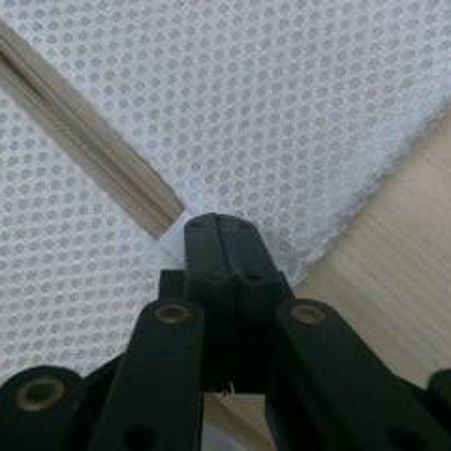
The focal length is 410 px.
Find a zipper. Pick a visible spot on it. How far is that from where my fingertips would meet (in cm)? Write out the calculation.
Where the fingertips would meet: pixel (213, 249), depth ≈ 11.2 cm
Zipper: pixel (36, 87), depth ≈ 12.7 cm
Ahead = object depth - fingertip depth = 12.7 - 11.2 = 1.5 cm
Right of the fingertips ≈ -5.4 cm
Down from the fingertips ≈ -5.0 cm
Straight-line distance = √(ahead² + right² + down²) = √(1.5² + (-5.4)² + (-5.0)²) = 7.5 cm
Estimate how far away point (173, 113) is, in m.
0.118
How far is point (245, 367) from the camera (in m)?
0.075
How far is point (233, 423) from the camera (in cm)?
10.4
